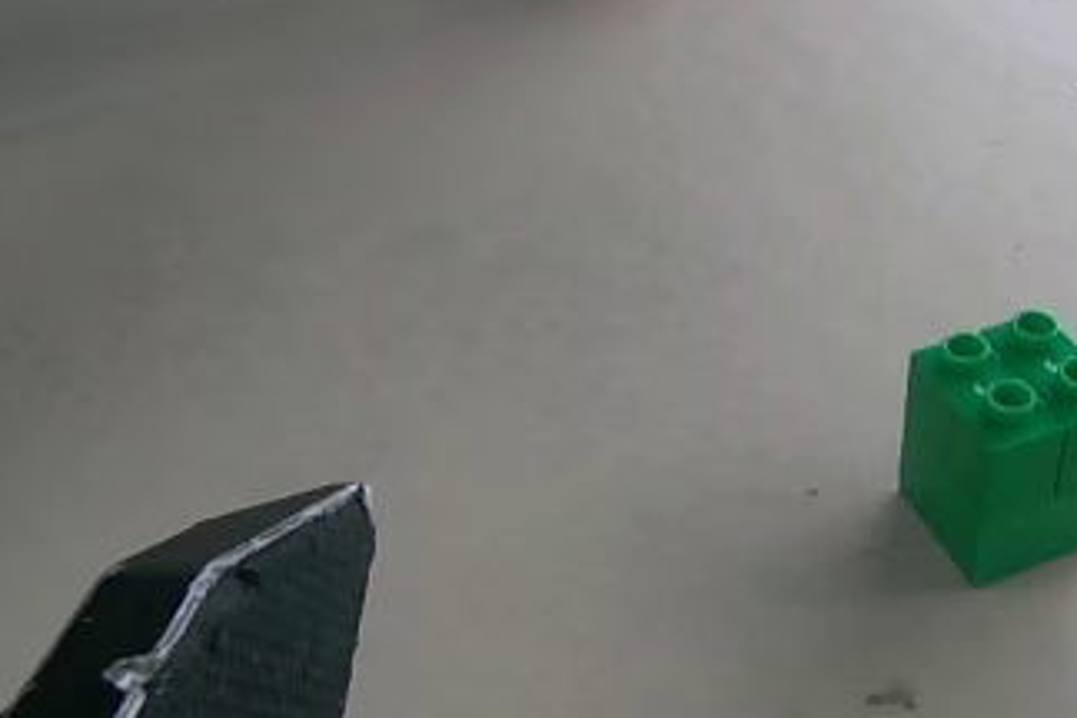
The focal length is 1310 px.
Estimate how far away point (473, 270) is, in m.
0.331
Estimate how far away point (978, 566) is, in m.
0.244
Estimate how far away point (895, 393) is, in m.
0.290
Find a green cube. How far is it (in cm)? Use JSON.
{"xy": [1015, 433], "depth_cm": 22.8}
